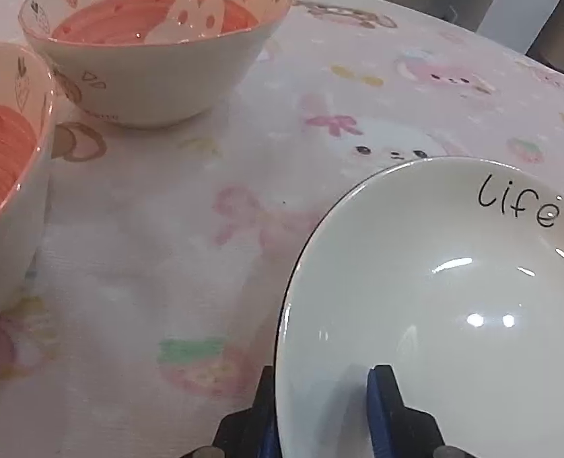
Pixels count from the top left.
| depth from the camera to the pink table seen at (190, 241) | 0.161 meters |
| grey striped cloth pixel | grey striped cloth not visible |
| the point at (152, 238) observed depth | 0.158 meters |
